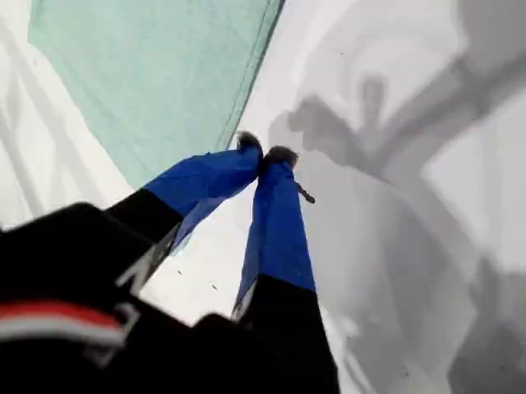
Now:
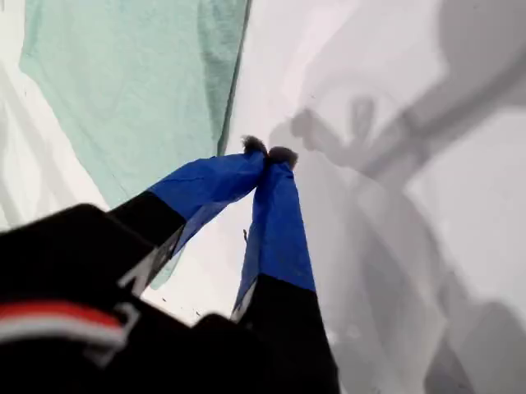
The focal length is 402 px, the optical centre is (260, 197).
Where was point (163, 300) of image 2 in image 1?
[179, 272]
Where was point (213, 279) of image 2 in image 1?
[227, 257]
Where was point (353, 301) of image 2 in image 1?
[375, 287]
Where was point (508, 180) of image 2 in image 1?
out of view
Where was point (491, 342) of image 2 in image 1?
out of view
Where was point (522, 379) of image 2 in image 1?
out of view
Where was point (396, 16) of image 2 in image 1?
out of view
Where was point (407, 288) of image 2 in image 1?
[434, 276]
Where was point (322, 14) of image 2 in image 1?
out of view
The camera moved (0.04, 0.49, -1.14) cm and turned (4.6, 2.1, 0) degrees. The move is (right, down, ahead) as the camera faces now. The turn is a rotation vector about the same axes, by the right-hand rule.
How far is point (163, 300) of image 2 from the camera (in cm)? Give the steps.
In image 1: (179, 272)
Lens distortion: small
With the camera's turn undone = (179, 272) rotated by (-4.6, -2.1, 0) degrees = (162, 307)
Parallax in y = 307 - 300 = 7 px, too small to triangulate
Depth by eye: about 29.5 cm
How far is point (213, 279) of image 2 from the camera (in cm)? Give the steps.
In image 1: (227, 257)
Lens distortion: small
With the camera's turn undone = (227, 257) rotated by (-4.6, -2.1, 0) degrees = (211, 291)
Parallax in y = 291 - 279 = 12 px
Pixels from centre = 291 - 197 = 94 px
Depth = (focal length * move down - pixels from centre * move ahead) / parallax = (402 * 0.49 - 94 * (-1.14)) / 12 = (196.98 - (-107.16)) / 12 = 304.14 / 12 = 25.3 cm
